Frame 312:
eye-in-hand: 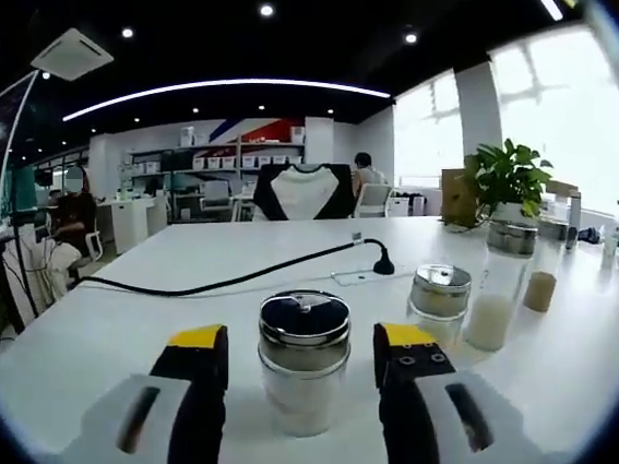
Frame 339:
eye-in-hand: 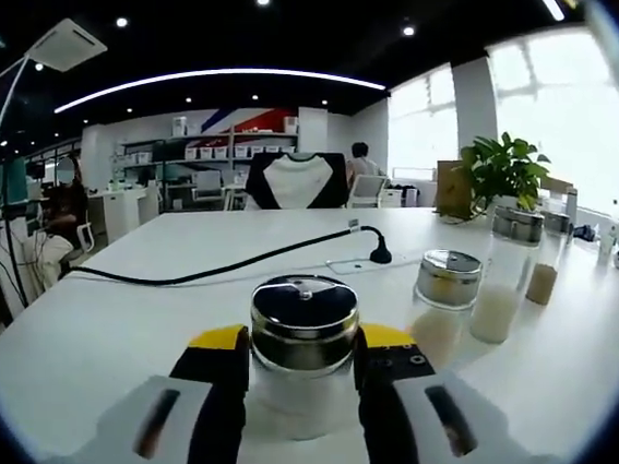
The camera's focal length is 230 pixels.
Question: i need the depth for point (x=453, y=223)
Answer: approx. 73 cm

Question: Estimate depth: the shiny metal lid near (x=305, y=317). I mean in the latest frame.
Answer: approx. 8 cm

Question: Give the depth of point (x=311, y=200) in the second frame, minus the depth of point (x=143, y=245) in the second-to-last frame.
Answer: 51 cm

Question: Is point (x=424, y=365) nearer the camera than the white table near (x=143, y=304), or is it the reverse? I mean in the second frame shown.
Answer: point (x=424, y=365)

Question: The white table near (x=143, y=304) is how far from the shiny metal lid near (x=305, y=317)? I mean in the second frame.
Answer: approx. 23 cm

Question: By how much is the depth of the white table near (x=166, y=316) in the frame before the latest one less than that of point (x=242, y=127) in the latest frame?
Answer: 423 cm

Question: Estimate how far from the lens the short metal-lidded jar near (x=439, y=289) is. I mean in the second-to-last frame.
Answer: approx. 12 cm

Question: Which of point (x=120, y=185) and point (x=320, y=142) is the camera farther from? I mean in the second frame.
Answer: point (x=320, y=142)

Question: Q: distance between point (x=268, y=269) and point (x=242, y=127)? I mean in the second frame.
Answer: approx. 491 cm

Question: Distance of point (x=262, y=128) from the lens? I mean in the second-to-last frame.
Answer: approx. 466 cm

